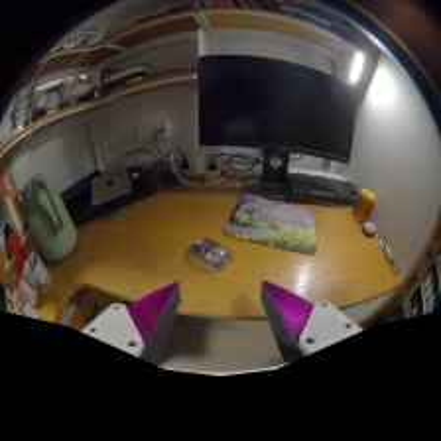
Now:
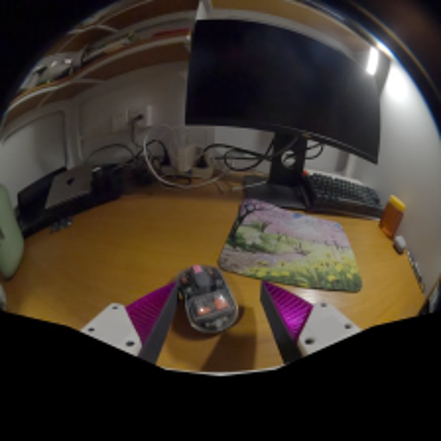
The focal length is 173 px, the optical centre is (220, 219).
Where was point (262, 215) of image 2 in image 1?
[253, 204]
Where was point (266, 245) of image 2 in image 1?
[252, 222]
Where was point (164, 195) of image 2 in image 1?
[186, 192]
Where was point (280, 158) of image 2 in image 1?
[269, 162]
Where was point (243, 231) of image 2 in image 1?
[238, 214]
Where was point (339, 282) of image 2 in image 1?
[297, 247]
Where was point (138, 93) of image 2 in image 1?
[157, 110]
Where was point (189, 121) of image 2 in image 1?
[202, 142]
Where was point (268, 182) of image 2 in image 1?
[261, 179]
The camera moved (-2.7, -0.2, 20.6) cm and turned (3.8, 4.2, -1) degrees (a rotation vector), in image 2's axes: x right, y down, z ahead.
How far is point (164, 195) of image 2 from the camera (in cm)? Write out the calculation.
Match in image 1: (186, 192)
Lens distortion: small
With the camera's turn undone = (186, 192) rotated by (-3.8, -4.2, 1) degrees = (173, 203)
Shift in x = 173 - 164 = 9 px, too small to triangulate
Depth by eye ≈ 43.3 cm
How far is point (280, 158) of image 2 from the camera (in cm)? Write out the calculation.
Match in image 1: (269, 162)
Lens distortion: too large to triangulate
Depth by eye ≈ 45.8 cm
